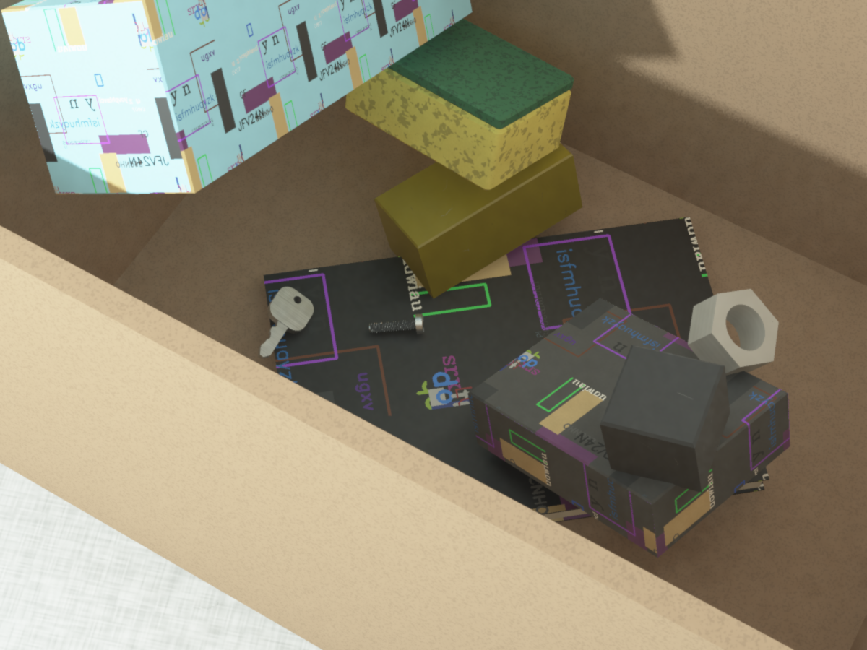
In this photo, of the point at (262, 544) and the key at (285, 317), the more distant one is the key at (285, 317).
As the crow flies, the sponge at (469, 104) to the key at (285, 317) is 133 millimetres.
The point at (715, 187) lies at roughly 786 millimetres from the camera.
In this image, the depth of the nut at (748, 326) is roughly 681 millimetres.
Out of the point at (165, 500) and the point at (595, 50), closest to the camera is the point at (165, 500).
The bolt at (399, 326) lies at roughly 747 millimetres from the camera.
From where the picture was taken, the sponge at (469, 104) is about 699 millimetres away.
